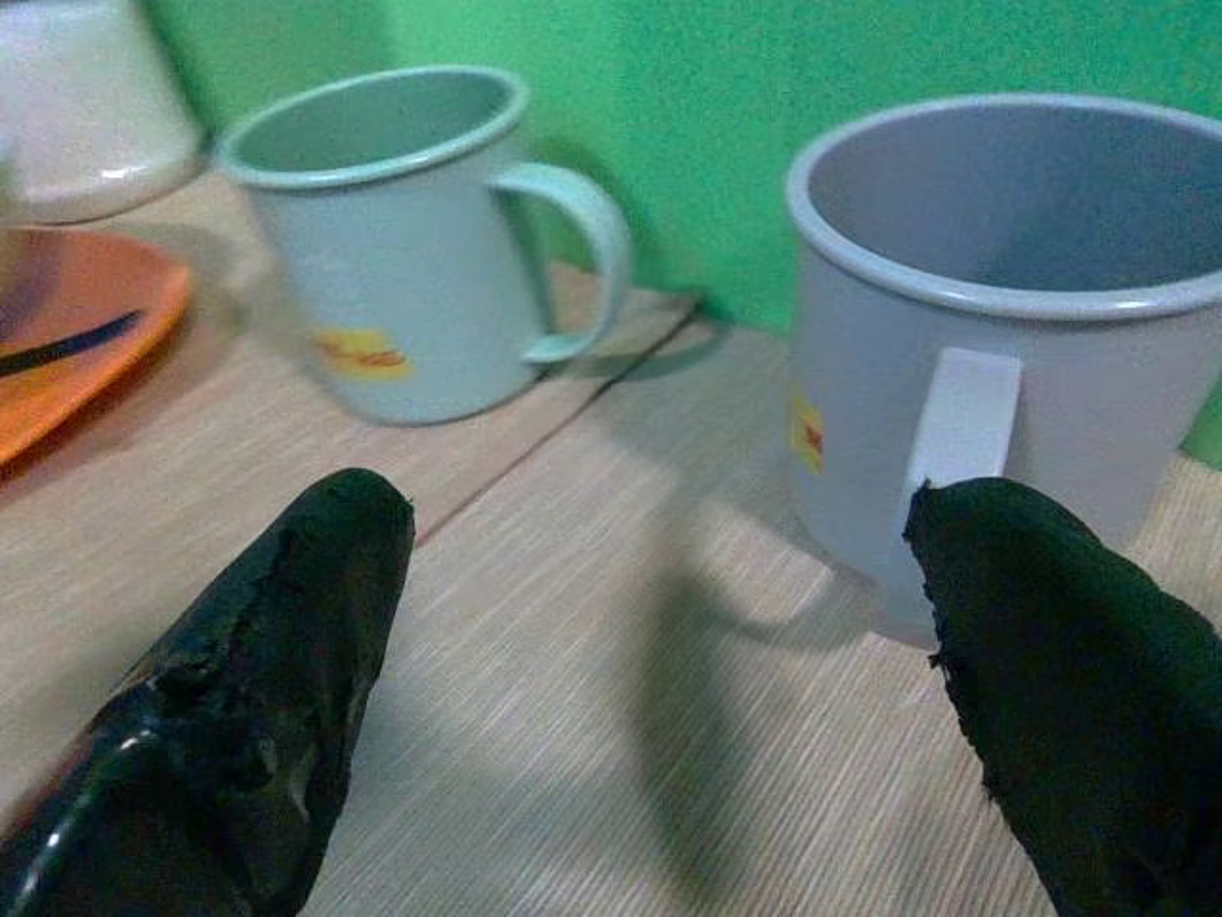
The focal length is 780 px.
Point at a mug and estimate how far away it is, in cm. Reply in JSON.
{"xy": [384, 180], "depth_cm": 19.6}
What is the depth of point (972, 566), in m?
0.086
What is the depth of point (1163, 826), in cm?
6.1
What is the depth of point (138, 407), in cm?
27.3
